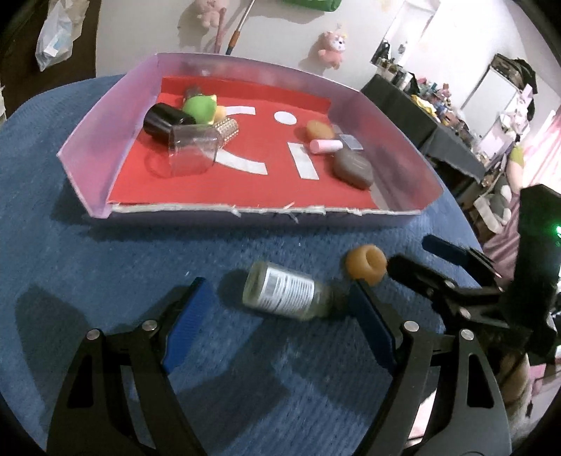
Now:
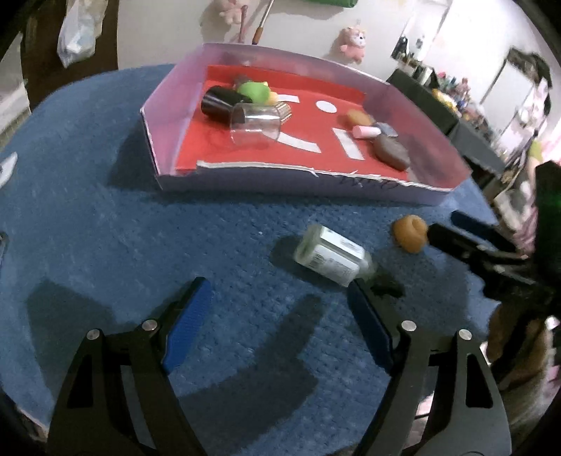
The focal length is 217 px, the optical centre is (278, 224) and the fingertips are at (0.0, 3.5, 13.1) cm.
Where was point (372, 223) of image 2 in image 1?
[318, 256]
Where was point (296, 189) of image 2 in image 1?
[226, 223]
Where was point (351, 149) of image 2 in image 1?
[305, 167]
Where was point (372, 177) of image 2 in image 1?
[312, 210]
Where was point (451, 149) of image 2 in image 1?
[424, 162]
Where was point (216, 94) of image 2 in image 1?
[158, 112]
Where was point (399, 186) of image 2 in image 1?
[350, 215]
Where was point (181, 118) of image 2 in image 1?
[125, 138]
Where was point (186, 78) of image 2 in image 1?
[133, 93]
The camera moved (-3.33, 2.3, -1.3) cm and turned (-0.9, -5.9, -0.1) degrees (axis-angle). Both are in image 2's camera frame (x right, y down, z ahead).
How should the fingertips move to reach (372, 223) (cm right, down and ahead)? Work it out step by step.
Same point in image 1: (318, 256)
Lens distortion: too large to triangulate
Depth by eye ~ 17.6 cm
Right of the camera ~ 8.2 cm
Down from the camera ~ 0.0 cm
From the fingertips = (right, down, depth) - fingertips = (8.2, 0.0, 17.6) - (0.0, 3.5, 13.1) = (8.2, -3.5, 4.5) cm
Between the fingers? no
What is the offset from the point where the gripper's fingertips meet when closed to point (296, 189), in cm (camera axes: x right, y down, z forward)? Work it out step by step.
Same point in image 1: (226, 223)
Lens distortion: small
With the camera's turn undone = (226, 223) rotated by (0.9, 5.9, 0.1) degrees = (249, 220)
Disparity in x = 249 - 296 = -47 px
Pixels from centre = 249 - 278 = -29 px
Depth = (focal length * move right - pixels from centre * move ahead) / disparity = (217 * (-3.33) - (-29) * (-1.3)) / (-47) = (-722.61 - 37.7) / (-47) = -760.31 / (-47) = 16.2 cm
Right of the camera = (x - centre x) * depth / focal length = (296 - 278) * 16.2 / 217 = 1.3 cm
Down from the camera = (y - centre y) * depth / focal length = (189 - 224) * 16.2 / 217 = -2.6 cm
From the fingertips = (right, down, depth) - fingertips = (1.3, -2.6, 16.2) - (0.0, 3.5, 13.1) = (1.3, -6.1, 3.1) cm
Between the fingers? no
